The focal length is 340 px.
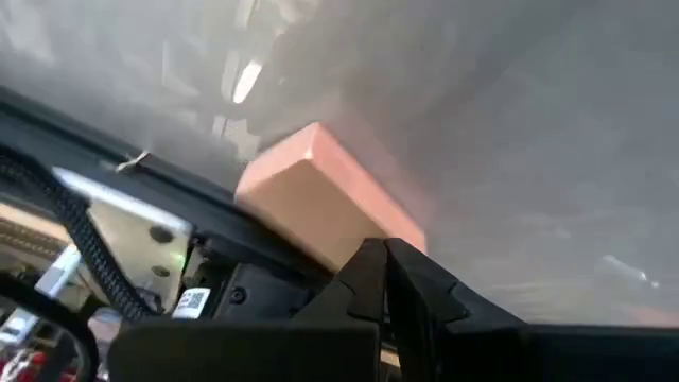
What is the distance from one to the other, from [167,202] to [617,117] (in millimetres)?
135

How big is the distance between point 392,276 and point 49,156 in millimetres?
120

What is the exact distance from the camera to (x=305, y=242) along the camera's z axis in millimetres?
114

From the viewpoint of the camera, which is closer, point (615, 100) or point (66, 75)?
point (615, 100)

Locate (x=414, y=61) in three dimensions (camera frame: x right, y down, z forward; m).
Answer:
(0.016, -0.029, 0.076)

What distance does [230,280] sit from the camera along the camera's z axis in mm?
139

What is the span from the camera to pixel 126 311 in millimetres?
115

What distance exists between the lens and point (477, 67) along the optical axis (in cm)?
7.3

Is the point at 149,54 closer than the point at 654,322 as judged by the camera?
Yes

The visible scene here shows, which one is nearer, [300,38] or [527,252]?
[300,38]

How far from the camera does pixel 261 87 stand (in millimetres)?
92

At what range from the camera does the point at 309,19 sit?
0.07 m

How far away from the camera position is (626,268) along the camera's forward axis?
0.384ft

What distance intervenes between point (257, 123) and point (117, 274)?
71 mm

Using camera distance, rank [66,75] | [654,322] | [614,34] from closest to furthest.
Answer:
[614,34] < [66,75] < [654,322]

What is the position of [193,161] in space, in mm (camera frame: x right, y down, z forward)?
(-56, -12, 127)

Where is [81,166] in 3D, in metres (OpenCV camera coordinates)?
(-0.090, -0.010, 0.117)

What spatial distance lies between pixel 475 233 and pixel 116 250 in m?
0.15

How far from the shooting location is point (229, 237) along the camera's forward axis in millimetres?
128

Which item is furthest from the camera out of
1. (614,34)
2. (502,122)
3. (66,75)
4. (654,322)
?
(654,322)

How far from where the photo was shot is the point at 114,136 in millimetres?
126

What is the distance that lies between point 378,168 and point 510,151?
0.04 metres

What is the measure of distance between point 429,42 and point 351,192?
43mm
